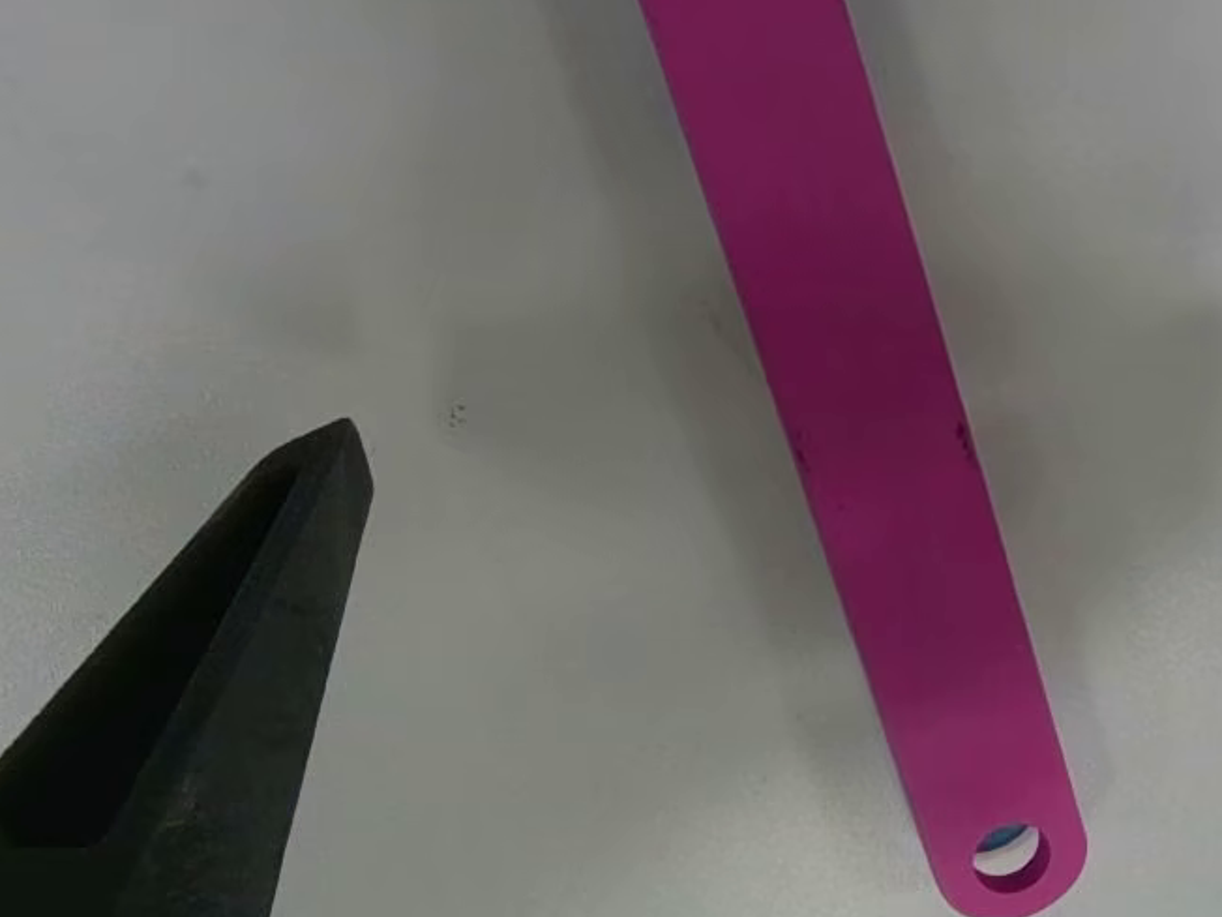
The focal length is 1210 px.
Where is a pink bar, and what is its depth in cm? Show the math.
Position in the image: (754, 42)
Opposite edges: (774, 399), (944, 345)
Size in the image = √((944 − 774)² + (399 − 345)²) = 178 px
Physical size ≈ 1.9 cm
Distance from the camera = focal length × physical size ÷ size in the image = 1210 × 1.9 ÷ 178 = 12.9 cm
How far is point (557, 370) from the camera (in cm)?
13.9
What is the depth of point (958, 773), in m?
0.145
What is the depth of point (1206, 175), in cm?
14.1
